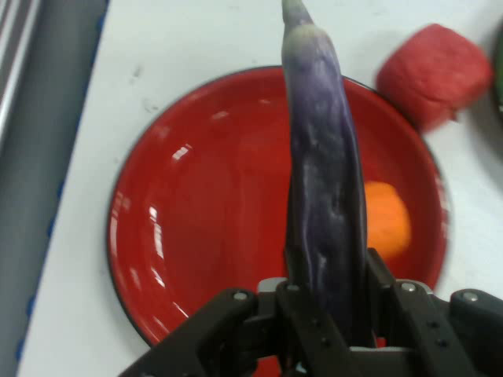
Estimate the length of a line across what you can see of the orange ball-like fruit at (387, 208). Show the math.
Physical size ≈ 5.0 cm
Edge pixels: (386, 183), (390, 256)
Apparent size = √((390 - 386)² + (256 - 183)²) = 73 px
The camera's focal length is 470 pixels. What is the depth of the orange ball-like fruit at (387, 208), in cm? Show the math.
Distance = focal length · physical size / apparent size = 470 · 5.0 / 73 = 32.2 cm
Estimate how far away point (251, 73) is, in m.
0.361
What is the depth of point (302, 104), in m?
0.170
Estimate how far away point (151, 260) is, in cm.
34.6
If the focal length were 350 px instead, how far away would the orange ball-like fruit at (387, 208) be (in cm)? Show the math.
Distance = focal length · physical size / apparent size = 350 · 5.0 / 73 = 24.0 cm
